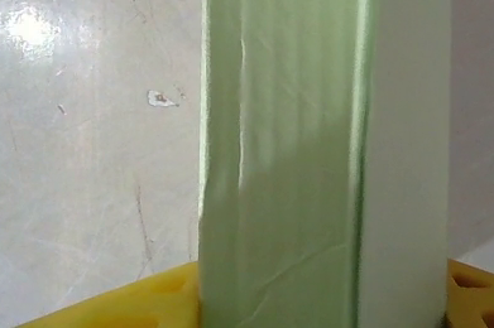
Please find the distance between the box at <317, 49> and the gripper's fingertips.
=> 0.047 m
